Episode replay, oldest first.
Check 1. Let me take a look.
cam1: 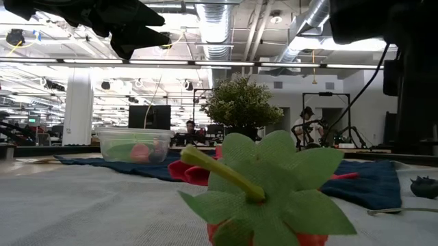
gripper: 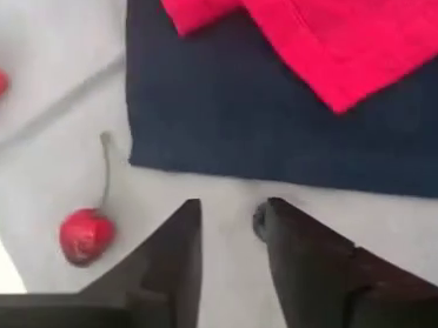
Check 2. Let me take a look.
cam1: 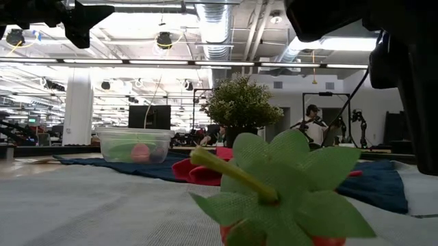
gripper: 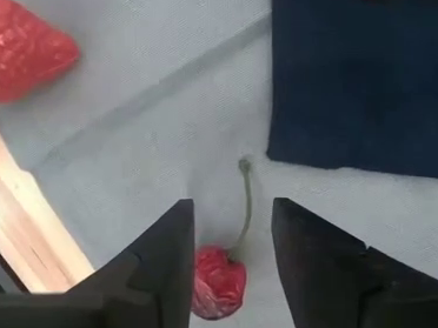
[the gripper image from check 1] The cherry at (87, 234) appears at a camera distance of 6 inches.
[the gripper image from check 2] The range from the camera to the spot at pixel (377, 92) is 4 inches.
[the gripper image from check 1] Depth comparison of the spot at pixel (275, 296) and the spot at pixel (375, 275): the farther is the spot at pixel (275, 296).
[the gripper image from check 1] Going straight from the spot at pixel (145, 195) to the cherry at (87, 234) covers 1 inch.
